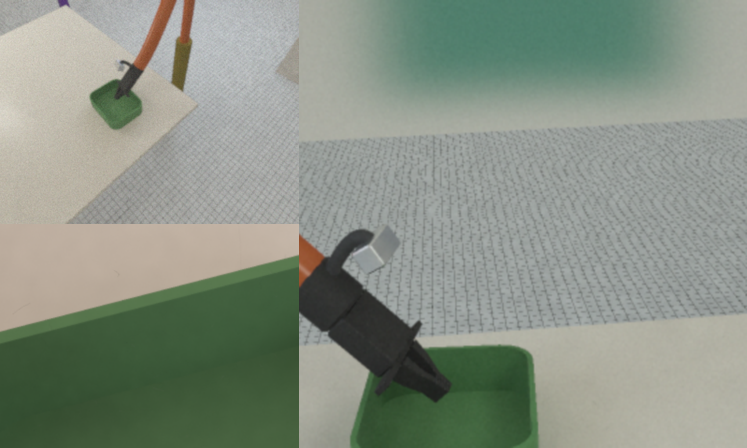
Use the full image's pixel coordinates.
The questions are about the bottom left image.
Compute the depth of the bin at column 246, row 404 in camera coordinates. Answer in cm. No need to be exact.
21

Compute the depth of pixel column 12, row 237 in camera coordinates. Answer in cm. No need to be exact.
31

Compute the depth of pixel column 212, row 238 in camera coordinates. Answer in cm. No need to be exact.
28

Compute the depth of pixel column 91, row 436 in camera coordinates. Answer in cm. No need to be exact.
22

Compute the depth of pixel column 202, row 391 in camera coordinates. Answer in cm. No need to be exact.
22

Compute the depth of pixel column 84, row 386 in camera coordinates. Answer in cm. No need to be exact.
22

